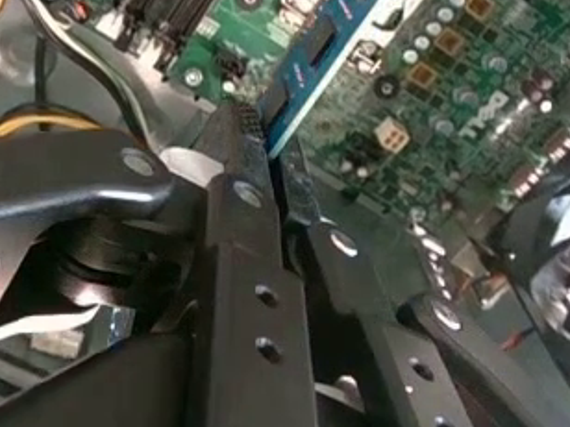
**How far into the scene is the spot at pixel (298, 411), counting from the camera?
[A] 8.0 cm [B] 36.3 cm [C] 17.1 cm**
[A] 8.0 cm

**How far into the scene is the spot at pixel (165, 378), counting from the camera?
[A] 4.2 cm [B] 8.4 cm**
[B] 8.4 cm

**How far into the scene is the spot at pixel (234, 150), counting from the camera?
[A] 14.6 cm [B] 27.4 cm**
[A] 14.6 cm

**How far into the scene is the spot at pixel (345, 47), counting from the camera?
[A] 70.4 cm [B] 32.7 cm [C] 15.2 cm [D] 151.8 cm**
[C] 15.2 cm

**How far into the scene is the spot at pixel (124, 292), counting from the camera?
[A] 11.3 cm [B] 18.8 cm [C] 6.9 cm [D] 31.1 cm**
[A] 11.3 cm

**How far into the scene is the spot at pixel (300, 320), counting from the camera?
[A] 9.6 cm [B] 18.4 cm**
[A] 9.6 cm

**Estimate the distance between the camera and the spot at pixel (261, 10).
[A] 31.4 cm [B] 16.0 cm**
[A] 31.4 cm

